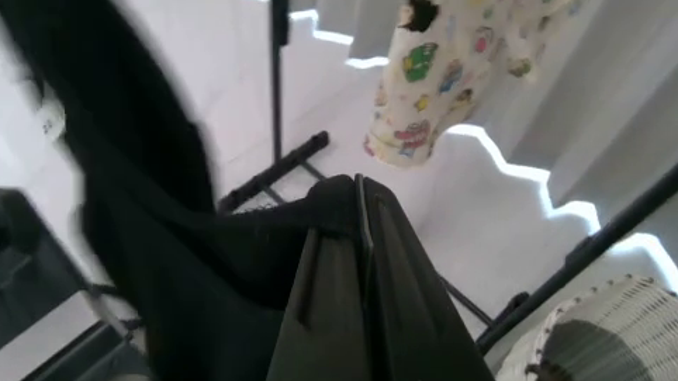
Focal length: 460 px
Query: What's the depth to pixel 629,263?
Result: 125.4 cm
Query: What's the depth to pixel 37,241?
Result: 56.1 cm
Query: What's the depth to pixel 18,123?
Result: 130.0 cm
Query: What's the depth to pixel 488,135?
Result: 142.0 cm
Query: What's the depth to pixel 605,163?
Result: 118.5 cm
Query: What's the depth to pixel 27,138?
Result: 127.2 cm
